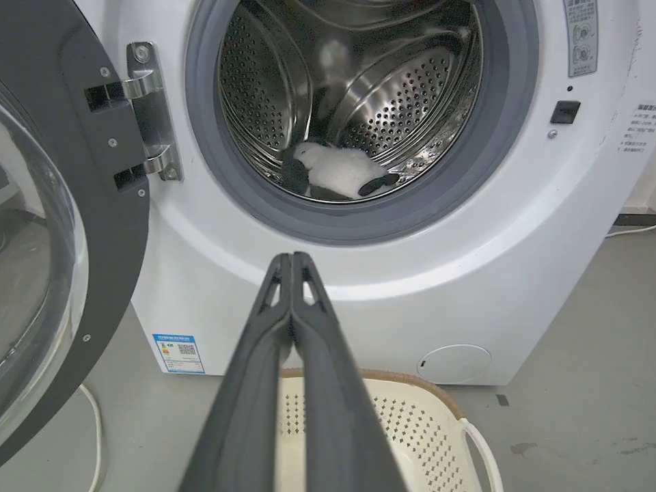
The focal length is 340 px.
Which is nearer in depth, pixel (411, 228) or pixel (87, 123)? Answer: pixel (87, 123)
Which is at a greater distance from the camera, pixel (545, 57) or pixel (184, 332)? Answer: pixel (184, 332)
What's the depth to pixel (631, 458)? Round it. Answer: 55 centimetres
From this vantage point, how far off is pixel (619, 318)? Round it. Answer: 78 centimetres
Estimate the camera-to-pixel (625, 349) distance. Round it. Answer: 72 centimetres
